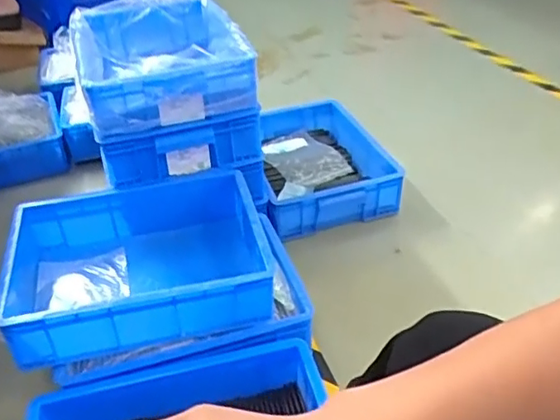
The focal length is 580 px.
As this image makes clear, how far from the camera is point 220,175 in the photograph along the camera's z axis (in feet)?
3.702

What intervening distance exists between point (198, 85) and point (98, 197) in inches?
11.16

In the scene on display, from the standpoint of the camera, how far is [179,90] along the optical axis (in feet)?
3.468

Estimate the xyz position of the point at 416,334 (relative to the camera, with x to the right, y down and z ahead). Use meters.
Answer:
(0.107, 0.098, 0.461)

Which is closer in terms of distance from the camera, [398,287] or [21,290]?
[21,290]

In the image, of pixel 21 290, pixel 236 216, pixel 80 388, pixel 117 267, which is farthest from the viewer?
pixel 236 216

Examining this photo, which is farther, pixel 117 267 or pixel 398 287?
pixel 398 287

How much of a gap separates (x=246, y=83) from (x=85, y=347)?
1.812ft

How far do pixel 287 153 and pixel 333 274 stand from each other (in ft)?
1.597

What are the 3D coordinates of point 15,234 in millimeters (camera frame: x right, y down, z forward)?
(-459, 42, 1007)

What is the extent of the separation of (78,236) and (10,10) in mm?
1737

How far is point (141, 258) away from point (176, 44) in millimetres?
620

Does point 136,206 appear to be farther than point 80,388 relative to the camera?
Yes

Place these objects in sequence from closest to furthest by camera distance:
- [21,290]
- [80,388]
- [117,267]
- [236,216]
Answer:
[80,388] → [21,290] → [117,267] → [236,216]

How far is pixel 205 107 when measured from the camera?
1102mm

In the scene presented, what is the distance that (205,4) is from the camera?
1455 millimetres

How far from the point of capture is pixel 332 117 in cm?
166.1

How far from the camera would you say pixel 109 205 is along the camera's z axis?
3.621ft

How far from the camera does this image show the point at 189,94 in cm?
106.9

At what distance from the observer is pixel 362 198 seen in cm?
130.9

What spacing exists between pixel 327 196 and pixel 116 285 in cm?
49.7

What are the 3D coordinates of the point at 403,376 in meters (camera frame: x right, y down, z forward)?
(0.066, 0.089, 0.312)

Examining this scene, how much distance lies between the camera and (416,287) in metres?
1.213
